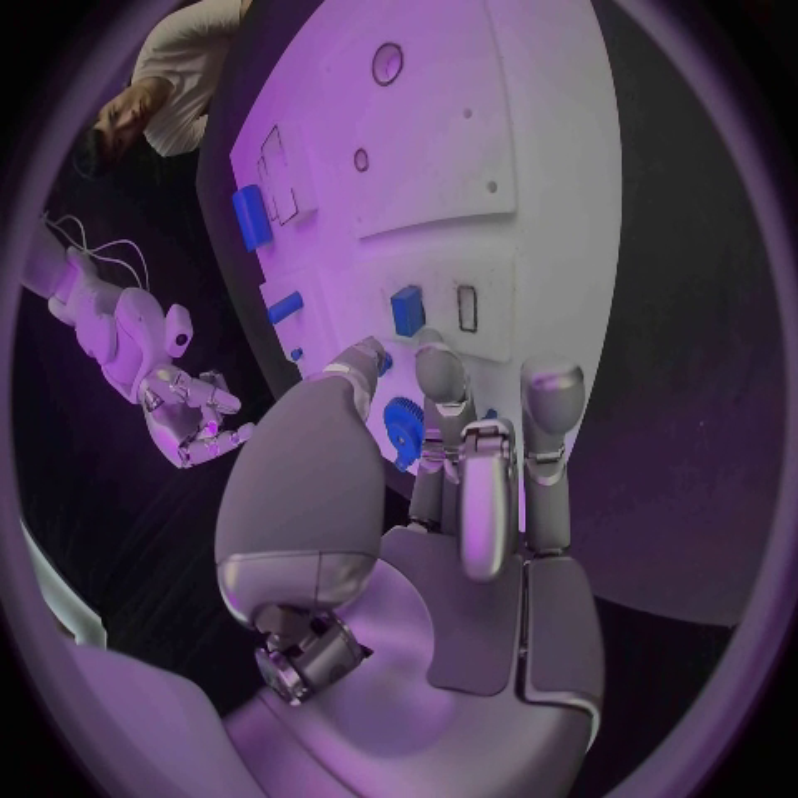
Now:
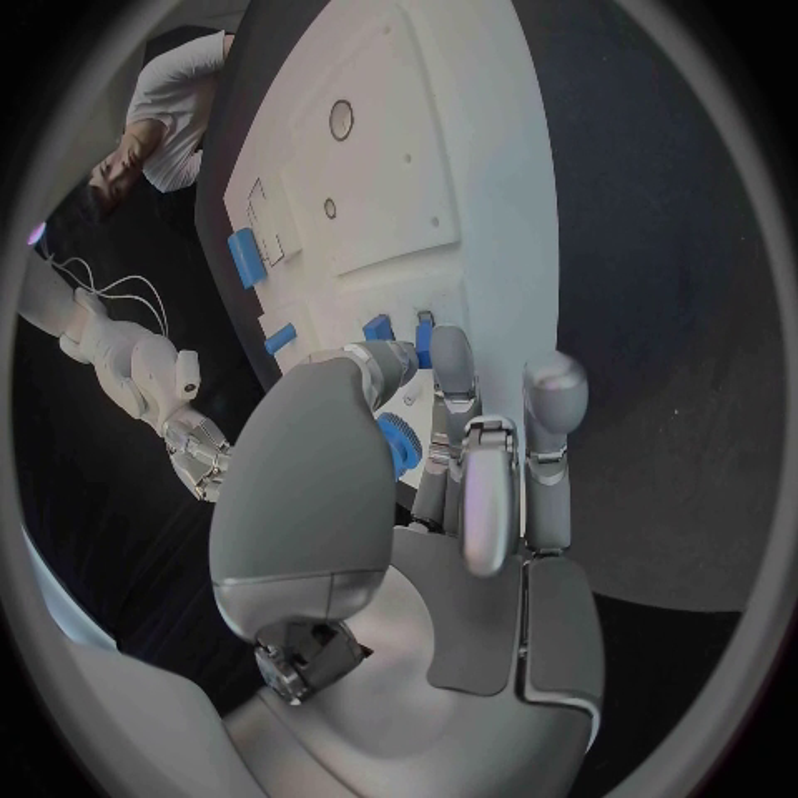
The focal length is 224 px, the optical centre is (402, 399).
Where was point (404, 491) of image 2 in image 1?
[409, 481]
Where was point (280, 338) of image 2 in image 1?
[283, 307]
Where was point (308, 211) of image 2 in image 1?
[331, 165]
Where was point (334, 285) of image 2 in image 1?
[355, 249]
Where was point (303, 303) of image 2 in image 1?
[314, 269]
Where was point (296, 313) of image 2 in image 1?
[305, 280]
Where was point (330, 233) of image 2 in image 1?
[357, 189]
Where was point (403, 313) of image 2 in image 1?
[439, 286]
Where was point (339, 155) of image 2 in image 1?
[381, 102]
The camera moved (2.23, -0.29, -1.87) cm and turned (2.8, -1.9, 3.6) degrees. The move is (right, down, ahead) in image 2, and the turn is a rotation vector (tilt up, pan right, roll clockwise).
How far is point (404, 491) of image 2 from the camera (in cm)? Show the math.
Same point in image 1: (409, 481)
Lens distortion: too large to triangulate
Estimated depth ≈ 31.3 cm
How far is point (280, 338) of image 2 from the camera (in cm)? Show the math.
Same point in image 1: (283, 307)
Lens distortion: too large to triangulate
Estimated depth ≈ 22.5 cm
